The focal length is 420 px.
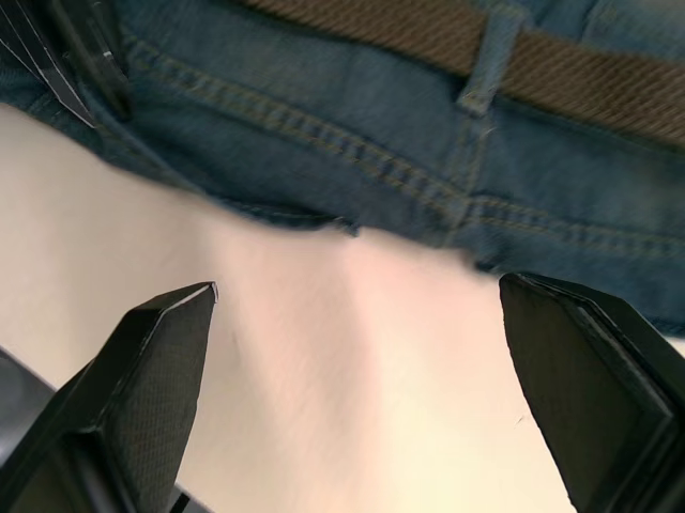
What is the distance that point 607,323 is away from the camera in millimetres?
67

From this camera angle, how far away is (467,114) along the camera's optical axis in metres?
0.162

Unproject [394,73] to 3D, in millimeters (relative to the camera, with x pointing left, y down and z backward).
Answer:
(-19, -68, -156)

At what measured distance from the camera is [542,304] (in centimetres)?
8.1

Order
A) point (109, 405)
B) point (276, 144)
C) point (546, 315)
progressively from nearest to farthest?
1. point (109, 405)
2. point (546, 315)
3. point (276, 144)

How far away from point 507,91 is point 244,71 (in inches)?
4.05

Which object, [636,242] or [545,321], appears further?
[636,242]

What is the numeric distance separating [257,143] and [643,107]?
151 mm

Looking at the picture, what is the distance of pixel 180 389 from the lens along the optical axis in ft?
0.258

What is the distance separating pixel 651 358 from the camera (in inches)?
2.37

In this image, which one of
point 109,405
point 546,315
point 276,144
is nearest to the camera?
point 109,405

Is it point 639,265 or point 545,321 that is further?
point 639,265

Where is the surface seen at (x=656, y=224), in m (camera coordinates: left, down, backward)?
(-0.137, -0.012, -0.181)

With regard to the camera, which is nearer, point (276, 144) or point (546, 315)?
point (546, 315)

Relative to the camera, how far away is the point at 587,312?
0.230 ft

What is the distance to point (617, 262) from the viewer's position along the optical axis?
0.184 m

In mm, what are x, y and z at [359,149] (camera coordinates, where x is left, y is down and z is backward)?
(-6, -39, -156)

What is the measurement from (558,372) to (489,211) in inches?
4.18

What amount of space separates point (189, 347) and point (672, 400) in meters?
0.081

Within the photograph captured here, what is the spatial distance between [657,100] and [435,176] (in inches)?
3.59

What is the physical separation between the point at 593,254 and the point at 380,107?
11.4 centimetres

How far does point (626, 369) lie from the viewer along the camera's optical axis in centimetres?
6.0

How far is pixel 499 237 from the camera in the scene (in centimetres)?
17.6
